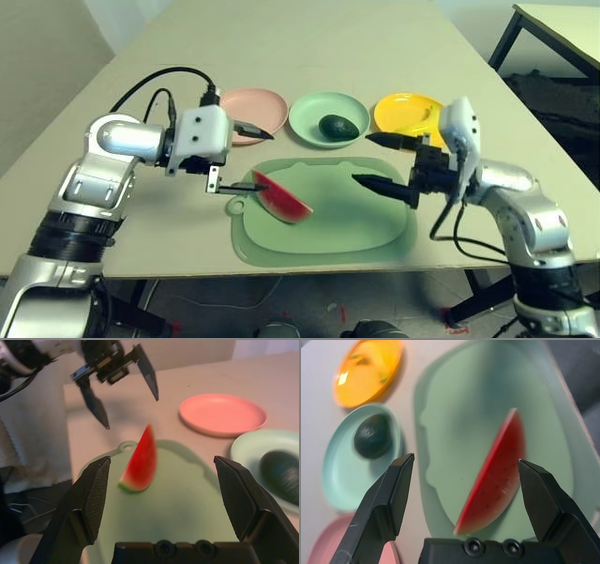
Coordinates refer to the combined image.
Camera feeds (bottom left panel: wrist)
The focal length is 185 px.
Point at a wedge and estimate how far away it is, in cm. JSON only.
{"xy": [140, 462], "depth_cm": 26.6}
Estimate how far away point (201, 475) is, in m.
0.299
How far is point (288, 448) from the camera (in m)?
0.333
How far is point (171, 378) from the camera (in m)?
0.657
